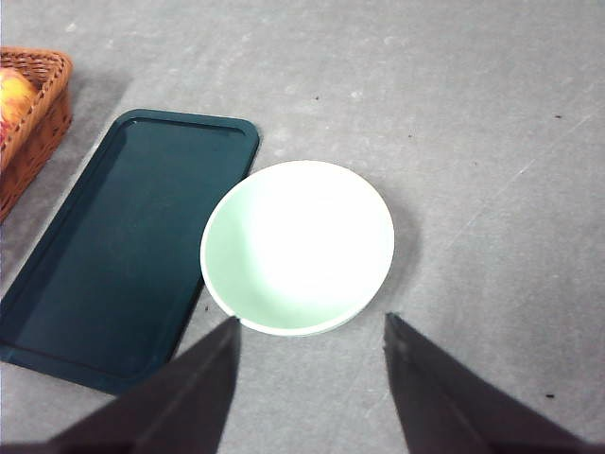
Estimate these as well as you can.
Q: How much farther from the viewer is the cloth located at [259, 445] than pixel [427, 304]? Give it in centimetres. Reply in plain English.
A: This photo doesn't show any cloth.
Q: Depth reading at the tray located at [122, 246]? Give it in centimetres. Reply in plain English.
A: That's 37.3 cm.
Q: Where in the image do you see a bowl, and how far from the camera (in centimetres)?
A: [298, 246], 35.8 cm
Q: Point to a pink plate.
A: This image doesn't seem to have a pink plate in it.
